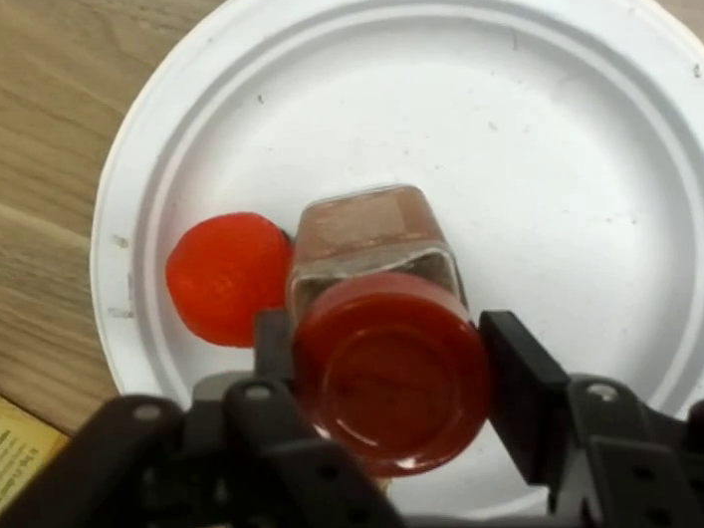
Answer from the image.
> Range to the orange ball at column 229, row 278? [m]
approx. 0.221 m
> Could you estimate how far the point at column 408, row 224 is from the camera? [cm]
approx. 20.2 cm
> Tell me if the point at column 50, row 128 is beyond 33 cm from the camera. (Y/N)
N
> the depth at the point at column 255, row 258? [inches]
approx. 8.8 in
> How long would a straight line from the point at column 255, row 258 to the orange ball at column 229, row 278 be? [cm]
approx. 1.0 cm
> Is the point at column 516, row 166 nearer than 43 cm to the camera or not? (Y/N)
Y
